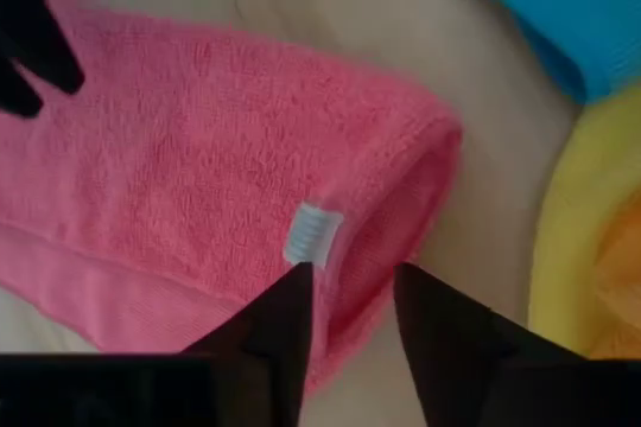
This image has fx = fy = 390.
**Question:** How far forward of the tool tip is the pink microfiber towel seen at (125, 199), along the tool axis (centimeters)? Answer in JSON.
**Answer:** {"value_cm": 8.4}

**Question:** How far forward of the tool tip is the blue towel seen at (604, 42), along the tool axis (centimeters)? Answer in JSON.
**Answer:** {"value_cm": 2.3}

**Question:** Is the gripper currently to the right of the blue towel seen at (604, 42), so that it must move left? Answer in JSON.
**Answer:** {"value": false}

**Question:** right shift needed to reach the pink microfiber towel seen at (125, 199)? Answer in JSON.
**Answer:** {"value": false}

